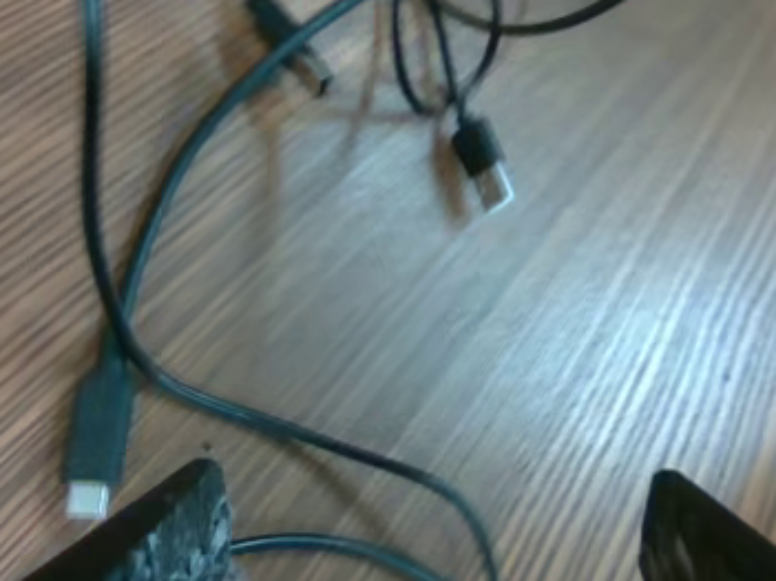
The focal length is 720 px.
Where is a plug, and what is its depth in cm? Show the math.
Pixel: (476, 144)
Edges: (465, 121), (502, 206)
Apparent size = sqrt((502 - 465)^2 + (206 - 121)^2) = 93 px
True size: about 3.2 cm
Distance = focal length * true size / apparent size = 720 * 3.2 / 93 = 24.8 cm
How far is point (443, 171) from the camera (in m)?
0.24
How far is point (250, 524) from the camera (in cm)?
17.6
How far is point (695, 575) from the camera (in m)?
0.08
